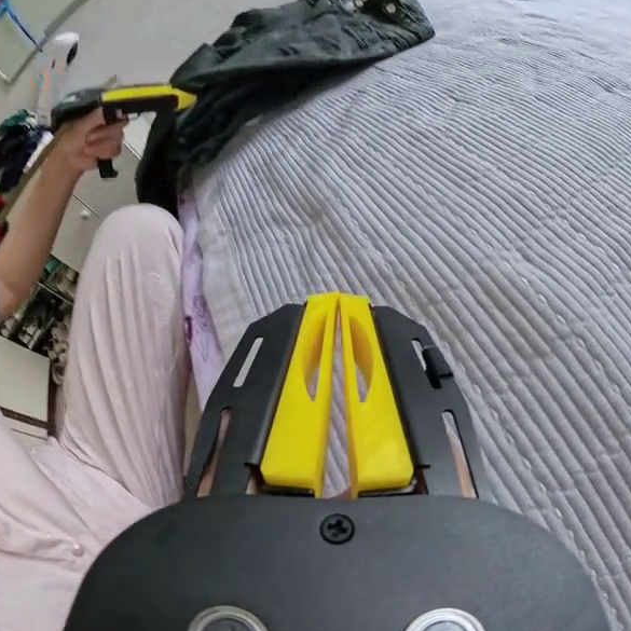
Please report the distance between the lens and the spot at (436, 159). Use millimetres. It's 255 millimetres away.
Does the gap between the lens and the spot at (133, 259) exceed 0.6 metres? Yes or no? No.
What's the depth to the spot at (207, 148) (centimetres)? Approximately 46.3 centimetres.
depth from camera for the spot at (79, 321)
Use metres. Looks like 0.300 metres.
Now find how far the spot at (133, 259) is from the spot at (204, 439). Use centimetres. ~33.7 centimetres
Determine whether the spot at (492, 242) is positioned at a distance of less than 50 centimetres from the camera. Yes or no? Yes.
